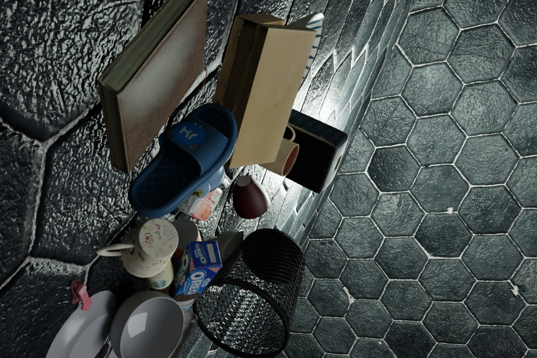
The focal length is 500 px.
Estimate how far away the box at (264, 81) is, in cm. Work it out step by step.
Edge pixels: (277, 17), (229, 167)
Real size ≈ 27.3 cm
Size in the image = √((277 − 229)² + (167 − 17)²) = 157 px
Depth = focal length × real size / size in the image = 500 × 27.3 / 157 = 86.9 cm
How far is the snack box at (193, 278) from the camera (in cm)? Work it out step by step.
Edge pixels: (216, 241), (173, 298)
Real size ≈ 13.7 cm
Size in the image = √((216 − 173)² + (298 − 241)²) = 71 px
Depth = focal length × real size / size in the image = 500 × 13.7 / 71 = 96.5 cm
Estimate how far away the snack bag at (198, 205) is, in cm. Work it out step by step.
Edge pixels: (219, 187), (198, 220)
Real size ≈ 7.6 cm
Size in the image = √((219 − 198)² + (220 − 187)²) = 39 px
Depth = focal length × real size / size in the image = 500 × 7.6 / 39 = 97.4 cm
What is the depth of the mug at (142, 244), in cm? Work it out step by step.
Edge pixels: (100, 256), (164, 218)
Real size ≈ 11.0 cm
Size in the image = √((164 − 100)² + (256 − 218)²) = 74 px
Depth = focal length × real size / size in the image = 500 × 11.0 / 74 = 74.3 cm
